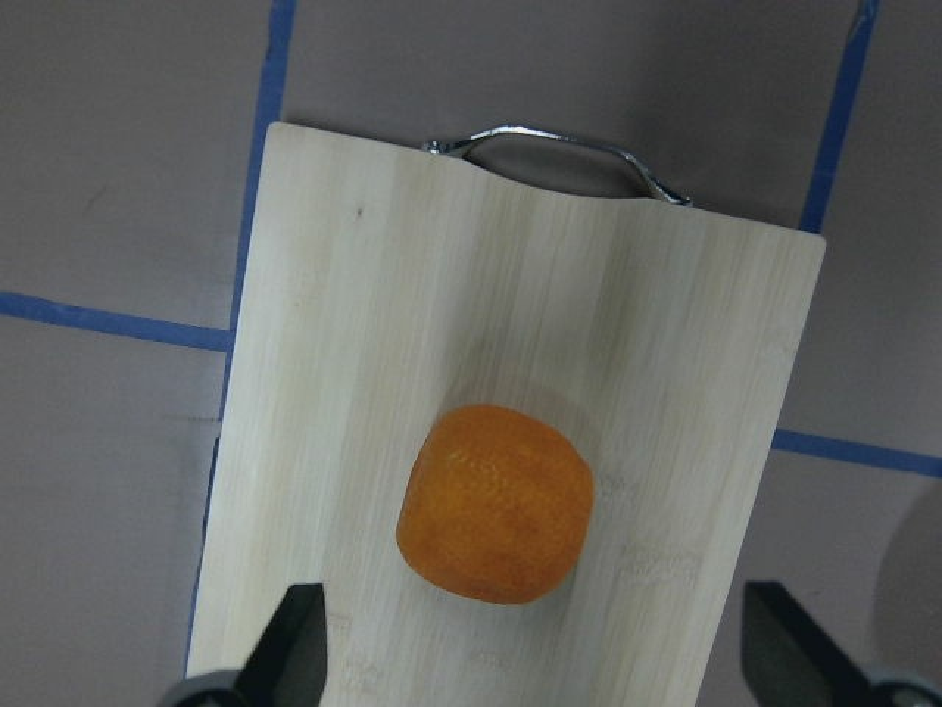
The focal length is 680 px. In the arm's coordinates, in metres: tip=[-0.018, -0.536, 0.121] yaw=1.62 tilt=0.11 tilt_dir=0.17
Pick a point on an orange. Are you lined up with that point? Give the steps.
Orange: at (495, 511)
Where the gripper would land: (513, 512)
Offset right in the image ≈ -0.006 m
Offset up in the image ≈ 0.000 m
Image right, in the arm's axes = (cos(yaw), sin(yaw)) = (cos(1.62), sin(1.62)) = (-0.049, 0.999)
Image up, in the arm's axes = (-sin(yaw), cos(yaw)) = (-0.999, -0.049)
Move = offset right · image right + offset up · image up = -0.006 · (-0.049, 0.999) + 0.000 · (-0.999, -0.049) = (0.000, -0.006) m
Target = tip + move = (-0.018, -0.536) + (0.000, -0.006) = (-0.018, -0.542) m
Length of the move = √(0.000² + (-0.006)²) = 0.006 m
Lined up (within 0.02 m)? 0.006 < 0.02, so yes
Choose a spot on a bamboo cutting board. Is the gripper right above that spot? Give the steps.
Bamboo cutting board: at (420, 286)
Where the gripper would land: (513, 512)
Offset right in the image ≈ -0.031 m
Offset up in the image ≈ 0.063 m
Image right, in the arm's axes = (cos(yaw), sin(yaw)) = (cos(1.62), sin(1.62)) = (-0.049, 0.999)
Image up, in the arm's axes = (-sin(yaw), cos(yaw)) = (-0.999, -0.049)
Move = offset right · image right + offset up · image up = -0.031 · (-0.049, 0.999) + 0.063 · (-0.999, -0.049) = (-0.061, -0.034) m
Target = tip + move = (-0.018, -0.536) + (-0.061, -0.034) = (-0.079, -0.570) m
Length of the move = √((-0.061)² + (-0.034)²) = 0.070 m
Lined up (within 0.02 m)? 0.070 ≥ 0.02, so no
